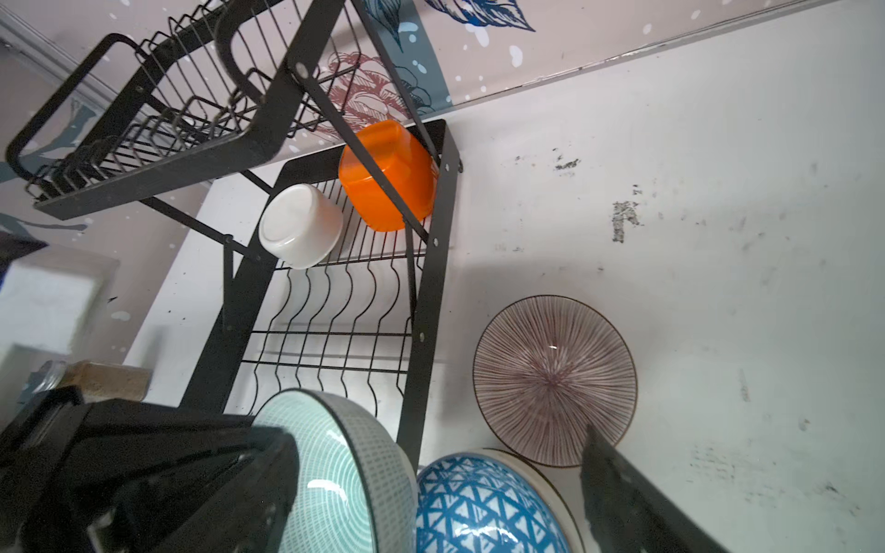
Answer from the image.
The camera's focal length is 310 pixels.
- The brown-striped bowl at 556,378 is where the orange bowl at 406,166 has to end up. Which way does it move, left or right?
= right
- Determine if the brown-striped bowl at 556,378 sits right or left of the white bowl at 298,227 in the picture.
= right
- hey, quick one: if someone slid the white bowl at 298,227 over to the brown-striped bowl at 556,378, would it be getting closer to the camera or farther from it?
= closer
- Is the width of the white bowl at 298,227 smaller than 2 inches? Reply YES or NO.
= NO
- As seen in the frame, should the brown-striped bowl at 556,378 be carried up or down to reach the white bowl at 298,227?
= up
